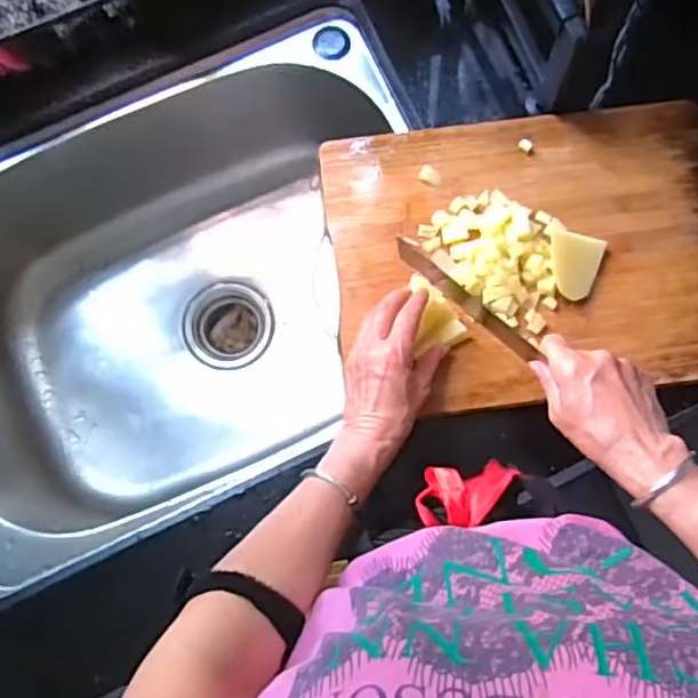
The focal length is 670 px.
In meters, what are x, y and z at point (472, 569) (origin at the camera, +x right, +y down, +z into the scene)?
(0.070, 0.123, 0.361)

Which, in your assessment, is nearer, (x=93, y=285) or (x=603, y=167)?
(x=603, y=167)

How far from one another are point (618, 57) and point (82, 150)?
69.3cm

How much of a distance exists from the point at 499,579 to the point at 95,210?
2.754 feet

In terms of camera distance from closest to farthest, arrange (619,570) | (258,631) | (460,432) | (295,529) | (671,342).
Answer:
(619,570), (258,631), (295,529), (671,342), (460,432)

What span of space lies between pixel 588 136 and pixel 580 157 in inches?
0.84

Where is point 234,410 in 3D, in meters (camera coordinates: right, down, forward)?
(-0.138, 0.079, 0.851)

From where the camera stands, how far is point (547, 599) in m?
0.296

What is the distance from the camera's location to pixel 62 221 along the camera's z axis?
0.956m

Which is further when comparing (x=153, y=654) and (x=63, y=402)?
(x=63, y=402)

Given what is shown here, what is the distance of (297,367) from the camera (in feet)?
2.784

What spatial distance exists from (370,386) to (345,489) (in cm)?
9.2

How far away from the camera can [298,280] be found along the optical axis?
0.869 metres

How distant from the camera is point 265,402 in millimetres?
845

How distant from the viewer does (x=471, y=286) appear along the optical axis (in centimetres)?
61.1

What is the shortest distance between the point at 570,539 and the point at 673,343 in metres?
0.293

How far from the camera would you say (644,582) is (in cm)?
32.0

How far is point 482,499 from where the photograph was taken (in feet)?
1.520

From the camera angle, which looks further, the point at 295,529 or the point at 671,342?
the point at 671,342

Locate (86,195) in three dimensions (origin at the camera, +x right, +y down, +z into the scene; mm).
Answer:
(-352, -207, 972)

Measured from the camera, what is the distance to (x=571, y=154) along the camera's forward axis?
2.080 feet

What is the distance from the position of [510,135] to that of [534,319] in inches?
7.18

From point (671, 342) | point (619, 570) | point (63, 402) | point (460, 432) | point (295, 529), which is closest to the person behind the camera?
point (619, 570)
